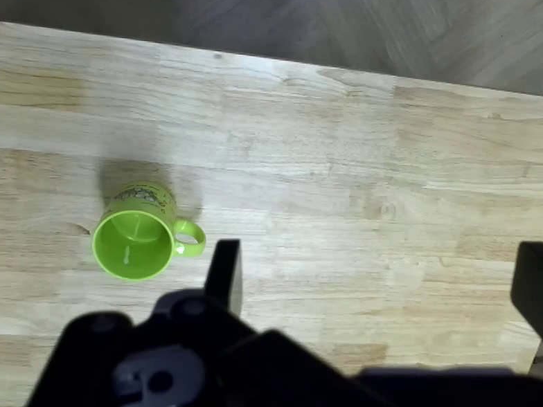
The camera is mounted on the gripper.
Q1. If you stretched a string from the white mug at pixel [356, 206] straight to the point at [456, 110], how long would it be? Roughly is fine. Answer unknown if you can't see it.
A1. unknown

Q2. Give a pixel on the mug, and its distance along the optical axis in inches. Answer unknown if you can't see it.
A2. [134, 241], 25 inches

